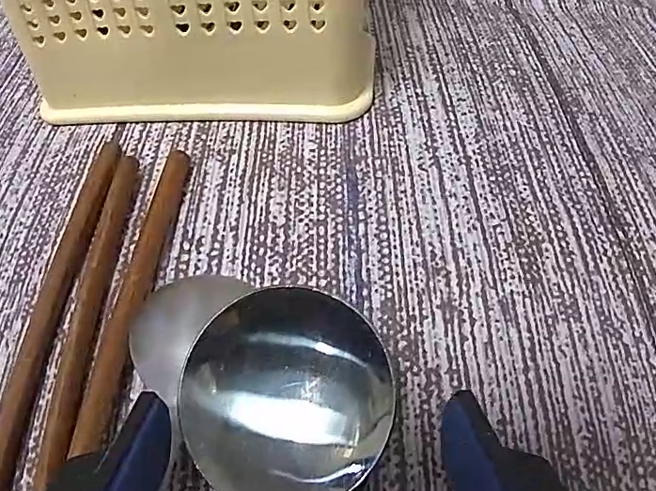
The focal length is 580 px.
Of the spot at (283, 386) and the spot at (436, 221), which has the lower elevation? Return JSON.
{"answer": "spot at (436, 221)"}
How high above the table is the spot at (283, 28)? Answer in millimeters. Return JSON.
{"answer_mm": 36}
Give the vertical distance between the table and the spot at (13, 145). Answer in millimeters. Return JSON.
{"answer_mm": 0}
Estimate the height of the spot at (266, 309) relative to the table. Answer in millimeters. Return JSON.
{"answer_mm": 23}
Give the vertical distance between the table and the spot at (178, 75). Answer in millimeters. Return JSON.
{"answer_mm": 18}
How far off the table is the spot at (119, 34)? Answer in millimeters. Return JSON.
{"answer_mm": 37}
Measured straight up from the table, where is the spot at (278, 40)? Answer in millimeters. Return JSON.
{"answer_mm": 32}
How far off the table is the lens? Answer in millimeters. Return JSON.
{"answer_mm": 126}
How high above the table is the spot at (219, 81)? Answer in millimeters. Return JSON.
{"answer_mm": 15}
